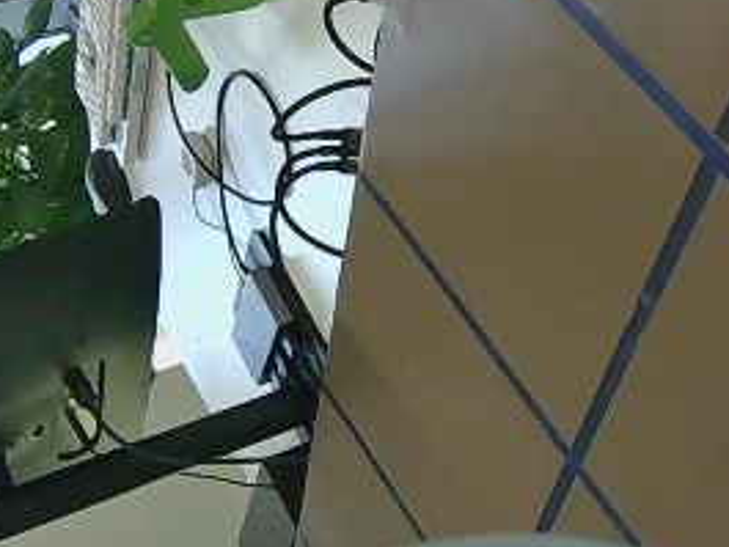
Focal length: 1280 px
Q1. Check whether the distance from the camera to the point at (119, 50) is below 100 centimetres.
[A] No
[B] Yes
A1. [A] No

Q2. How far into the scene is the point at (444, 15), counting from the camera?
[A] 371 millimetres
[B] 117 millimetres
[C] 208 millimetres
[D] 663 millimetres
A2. [D] 663 millimetres

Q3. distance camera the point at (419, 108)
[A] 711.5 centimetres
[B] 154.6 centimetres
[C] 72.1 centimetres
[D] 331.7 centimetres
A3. [C] 72.1 centimetres

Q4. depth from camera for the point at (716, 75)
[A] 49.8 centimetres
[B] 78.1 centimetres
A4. [A] 49.8 centimetres

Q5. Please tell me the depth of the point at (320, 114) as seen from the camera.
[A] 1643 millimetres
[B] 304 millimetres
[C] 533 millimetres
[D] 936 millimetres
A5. [D] 936 millimetres

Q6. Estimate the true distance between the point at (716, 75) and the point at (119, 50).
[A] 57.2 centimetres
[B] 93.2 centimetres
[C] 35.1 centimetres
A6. [B] 93.2 centimetres

